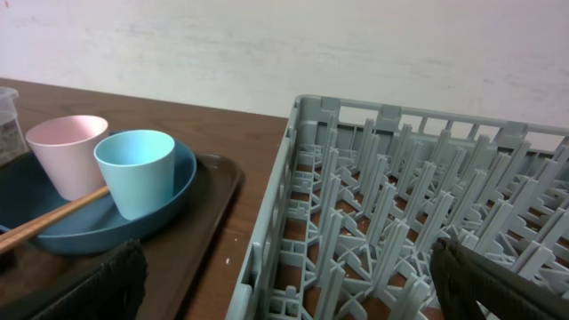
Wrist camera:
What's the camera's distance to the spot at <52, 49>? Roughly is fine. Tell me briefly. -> That's 631 millimetres.
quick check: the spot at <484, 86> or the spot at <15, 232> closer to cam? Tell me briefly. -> The spot at <15, 232>, I think.
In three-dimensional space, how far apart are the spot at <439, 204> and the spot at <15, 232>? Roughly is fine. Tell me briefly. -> roughly 364 millimetres
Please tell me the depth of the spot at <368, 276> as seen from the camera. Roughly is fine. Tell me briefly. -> Around 272 millimetres.
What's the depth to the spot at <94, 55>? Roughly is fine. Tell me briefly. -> The camera is 623 millimetres from the spot at <94, 55>.
